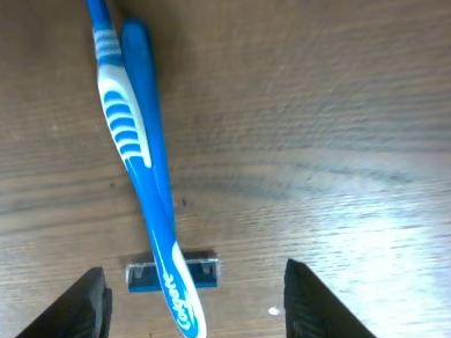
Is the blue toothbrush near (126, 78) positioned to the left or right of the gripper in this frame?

Hmm, left.

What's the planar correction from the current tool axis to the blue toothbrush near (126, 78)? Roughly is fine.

Move the gripper 0.02 m to the left and 0.04 m up.

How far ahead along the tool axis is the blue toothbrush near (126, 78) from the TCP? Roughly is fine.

0.06 m more.

